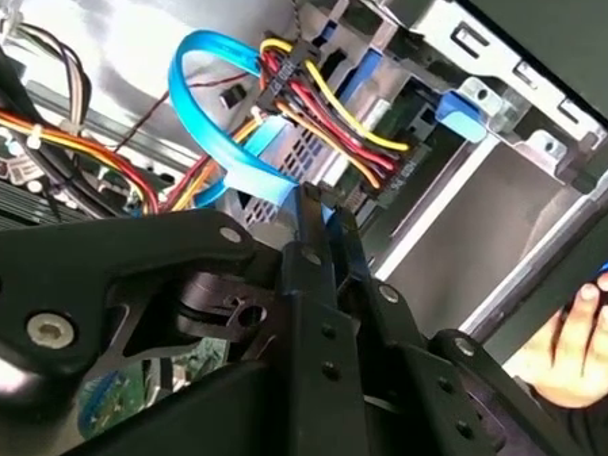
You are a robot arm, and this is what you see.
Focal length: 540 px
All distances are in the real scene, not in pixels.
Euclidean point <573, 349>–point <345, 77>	33.6 centimeters
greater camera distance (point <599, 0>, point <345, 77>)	point <345, 77>
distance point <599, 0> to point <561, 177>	6.4 centimeters
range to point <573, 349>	43.7 centimeters
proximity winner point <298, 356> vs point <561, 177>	point <298, 356>
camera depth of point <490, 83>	17.9 centimeters
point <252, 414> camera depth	7.7 centimeters
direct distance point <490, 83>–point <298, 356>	13.3 centimeters
